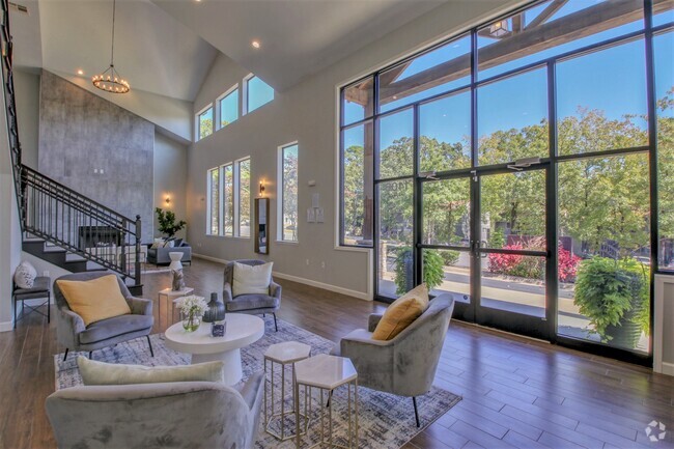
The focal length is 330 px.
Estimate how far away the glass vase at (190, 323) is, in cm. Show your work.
Edges: (191, 312), (191, 332)
Real span ≈ 17.8 cm
Span in the image = 332 − 312 = 20 px
Depth = focal length × real span ÷ span in the image = 330 × 17.8 ÷ 20 = 293.7 cm
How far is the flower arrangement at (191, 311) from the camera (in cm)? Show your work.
Edges: (191, 294), (191, 332)
Real span ≈ 33.0 cm
Span in the image = 332 − 294 = 38 px
Depth = focal length × real span ÷ span in the image = 330 × 33.0 ÷ 38 = 286.6 cm
